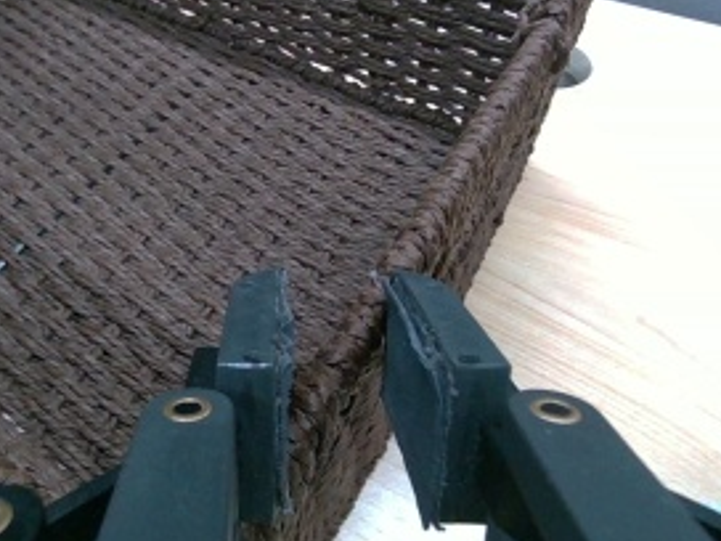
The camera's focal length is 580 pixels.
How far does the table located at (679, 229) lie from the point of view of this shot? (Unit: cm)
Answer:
28.7
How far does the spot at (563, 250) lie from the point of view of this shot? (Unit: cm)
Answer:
27.6
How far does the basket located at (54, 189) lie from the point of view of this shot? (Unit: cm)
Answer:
26.3
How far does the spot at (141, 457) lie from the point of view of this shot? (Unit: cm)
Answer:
5.9
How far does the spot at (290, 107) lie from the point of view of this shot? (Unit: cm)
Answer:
30.5
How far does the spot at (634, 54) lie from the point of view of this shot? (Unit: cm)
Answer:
36.8
